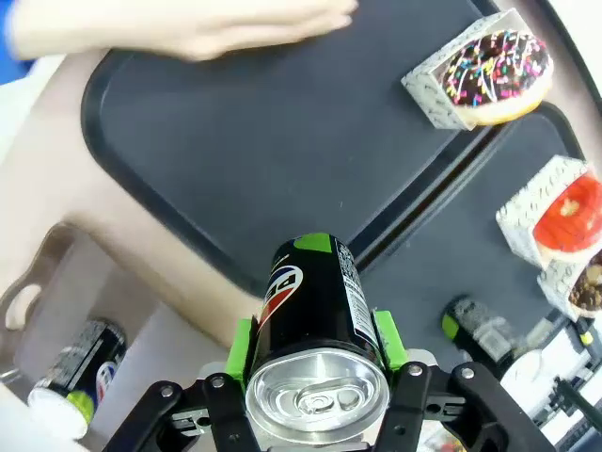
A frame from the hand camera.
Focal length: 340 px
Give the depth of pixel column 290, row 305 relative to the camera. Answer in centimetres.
12.5 cm
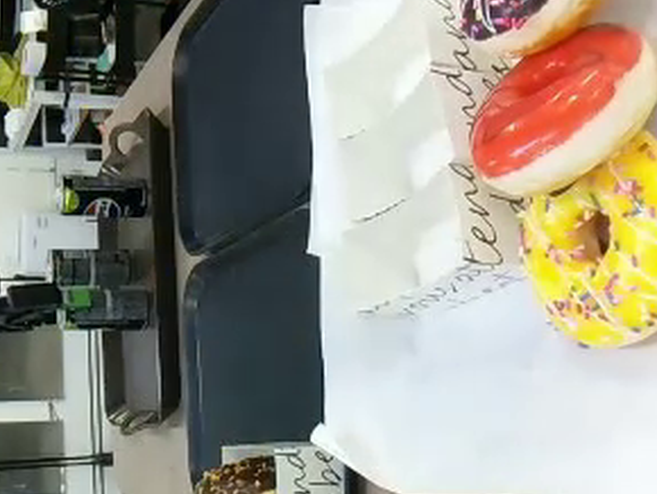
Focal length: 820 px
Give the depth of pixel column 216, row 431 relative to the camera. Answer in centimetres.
81.8 cm
